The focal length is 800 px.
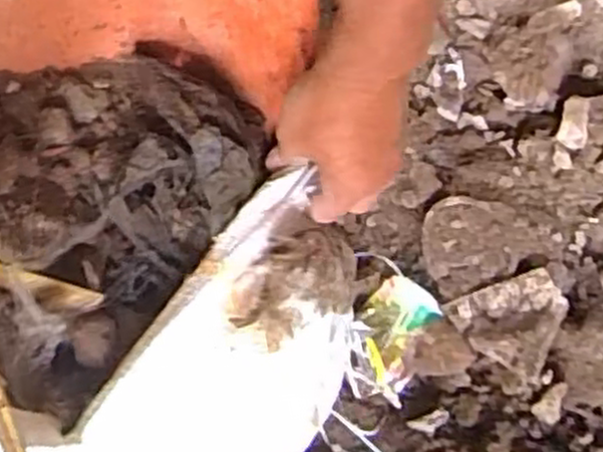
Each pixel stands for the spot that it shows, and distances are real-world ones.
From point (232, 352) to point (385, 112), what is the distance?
201mm

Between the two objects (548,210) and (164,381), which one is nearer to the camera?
(164,381)

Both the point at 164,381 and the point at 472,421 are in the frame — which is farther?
the point at 472,421

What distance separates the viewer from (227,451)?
0.590m

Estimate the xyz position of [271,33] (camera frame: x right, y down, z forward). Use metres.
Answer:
(-0.021, -0.132, 0.537)

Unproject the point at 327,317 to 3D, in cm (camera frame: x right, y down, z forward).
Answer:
(1.5, 5.9, 55.9)

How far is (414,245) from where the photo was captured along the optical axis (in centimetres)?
77.8

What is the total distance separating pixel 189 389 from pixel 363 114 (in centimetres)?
23.0

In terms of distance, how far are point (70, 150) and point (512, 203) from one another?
1.324 feet

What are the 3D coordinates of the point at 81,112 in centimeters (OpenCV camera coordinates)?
(-15.9, -8.2, 55.8)

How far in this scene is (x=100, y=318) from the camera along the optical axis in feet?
1.738

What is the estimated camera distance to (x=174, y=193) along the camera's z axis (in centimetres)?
54.8

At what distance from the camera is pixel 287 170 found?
21.04 inches

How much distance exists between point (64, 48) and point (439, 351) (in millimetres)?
395

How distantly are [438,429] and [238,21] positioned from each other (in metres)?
0.366

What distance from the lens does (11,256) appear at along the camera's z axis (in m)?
0.494

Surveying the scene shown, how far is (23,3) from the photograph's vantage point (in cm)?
53.1

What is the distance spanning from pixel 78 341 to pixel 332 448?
265mm

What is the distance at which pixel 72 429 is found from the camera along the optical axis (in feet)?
1.659

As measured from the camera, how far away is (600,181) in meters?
0.766
